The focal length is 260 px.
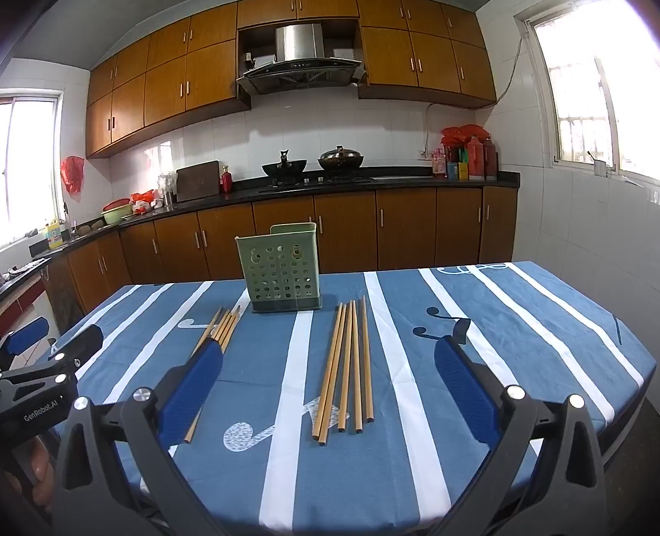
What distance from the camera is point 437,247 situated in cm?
166.9

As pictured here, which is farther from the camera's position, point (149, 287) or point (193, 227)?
point (193, 227)

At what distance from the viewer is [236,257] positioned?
161.0 cm

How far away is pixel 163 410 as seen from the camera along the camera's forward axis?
58 millimetres

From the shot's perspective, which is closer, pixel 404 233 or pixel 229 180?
pixel 404 233

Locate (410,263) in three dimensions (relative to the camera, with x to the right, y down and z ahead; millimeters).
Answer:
(554, -35, 1704)

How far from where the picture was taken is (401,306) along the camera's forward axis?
0.44 m

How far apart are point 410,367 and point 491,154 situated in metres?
2.08

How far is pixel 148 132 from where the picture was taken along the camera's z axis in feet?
5.00

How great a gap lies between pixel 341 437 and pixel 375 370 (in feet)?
0.35

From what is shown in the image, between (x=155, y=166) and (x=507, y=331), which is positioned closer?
(x=507, y=331)

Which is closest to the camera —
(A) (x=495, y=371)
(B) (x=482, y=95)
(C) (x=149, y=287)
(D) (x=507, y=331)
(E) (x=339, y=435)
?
(E) (x=339, y=435)

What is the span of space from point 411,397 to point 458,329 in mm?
158

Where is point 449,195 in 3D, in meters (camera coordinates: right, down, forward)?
(0.800, -0.490, 1.540)

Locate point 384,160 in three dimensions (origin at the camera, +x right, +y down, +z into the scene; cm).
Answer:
(45.4, -90.1, 197.6)

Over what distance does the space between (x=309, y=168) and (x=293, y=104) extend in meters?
0.58

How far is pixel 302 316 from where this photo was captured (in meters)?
0.44

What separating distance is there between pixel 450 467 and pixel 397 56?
6.965 feet

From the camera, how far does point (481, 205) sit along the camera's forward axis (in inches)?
61.77

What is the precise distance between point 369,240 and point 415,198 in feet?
1.35

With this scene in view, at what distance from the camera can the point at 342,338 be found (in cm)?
36.5

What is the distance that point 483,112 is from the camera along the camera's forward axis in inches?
66.46

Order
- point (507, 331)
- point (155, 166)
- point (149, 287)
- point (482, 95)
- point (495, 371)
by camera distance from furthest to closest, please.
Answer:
point (155, 166), point (482, 95), point (149, 287), point (507, 331), point (495, 371)
